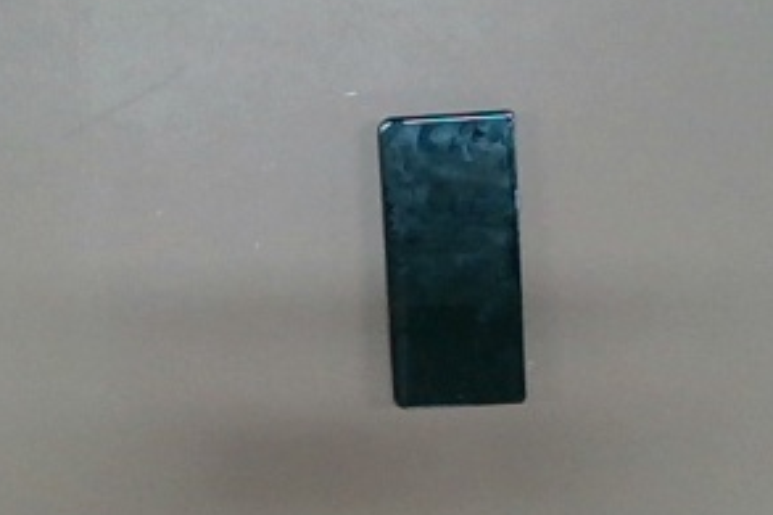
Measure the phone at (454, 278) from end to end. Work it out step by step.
Physical size ≈ 15.4 cm
Opposite edges: (445, 114), (461, 401)
Size in pixels = √((461 - 445)² + (401 - 114)²) = 287 px
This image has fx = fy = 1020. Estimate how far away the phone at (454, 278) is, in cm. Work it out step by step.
Depth = focal length · physical size / size in pixels = 1020 · 15.4 / 287 = 54.7 cm
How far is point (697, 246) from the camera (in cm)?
55.0
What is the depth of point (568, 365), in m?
0.560
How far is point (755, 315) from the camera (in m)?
0.555
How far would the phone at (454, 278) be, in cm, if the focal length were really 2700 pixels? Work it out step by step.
Depth = focal length · physical size / size in pixels = 2700 · 15.4 / 287 = 144.9 cm
